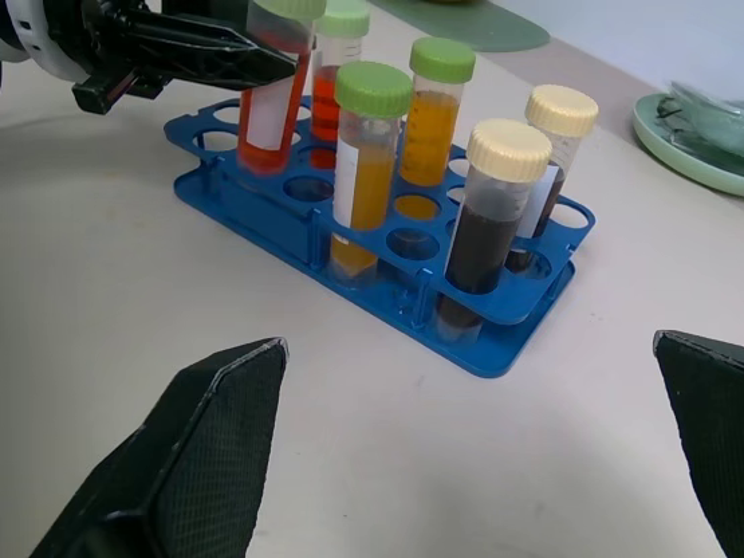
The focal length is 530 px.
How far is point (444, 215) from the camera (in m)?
0.304
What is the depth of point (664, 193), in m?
0.465
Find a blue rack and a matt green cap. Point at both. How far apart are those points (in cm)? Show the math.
Blue rack: pixel (282, 211), depth ≈ 29.7 cm
Matt green cap: pixel (373, 90), depth ≈ 23.4 cm
Offset in the image plane ≈ 6.9 cm
Depth offset = 29.7 − 23.4 = 6.3 cm
Straight-line distance = √(offset in the image plane² + depth offset²) = √(6.9² + 6.3²) = 9.3 cm
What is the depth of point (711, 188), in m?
0.492
